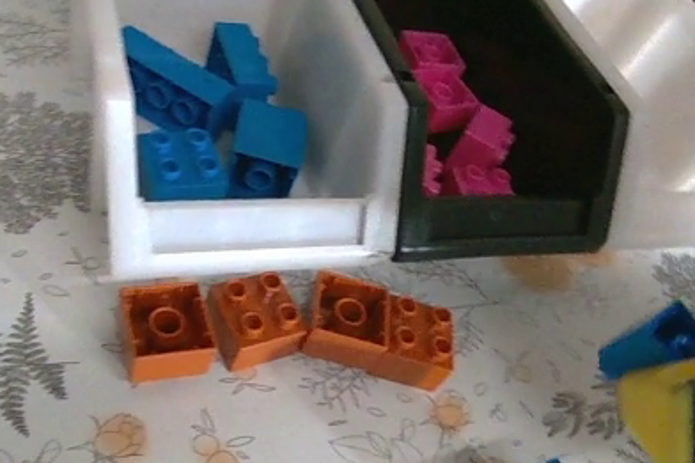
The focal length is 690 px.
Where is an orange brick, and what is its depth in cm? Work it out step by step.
Location: (261, 329)
Opposite edges: (243, 280), (270, 360)
Size in pixels = √((270 - 243)² + (360 - 280)²) = 84 px
True size ≈ 3.5 cm
Depth = focal length · true size / size in pixels = 690 · 3.5 / 84 = 28.8 cm
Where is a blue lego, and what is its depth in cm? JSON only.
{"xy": [671, 337], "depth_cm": 22.9}
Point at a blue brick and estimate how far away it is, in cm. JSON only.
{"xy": [181, 169], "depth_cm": 27.6}
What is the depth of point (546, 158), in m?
0.357
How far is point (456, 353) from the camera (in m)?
0.315
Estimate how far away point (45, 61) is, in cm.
36.0
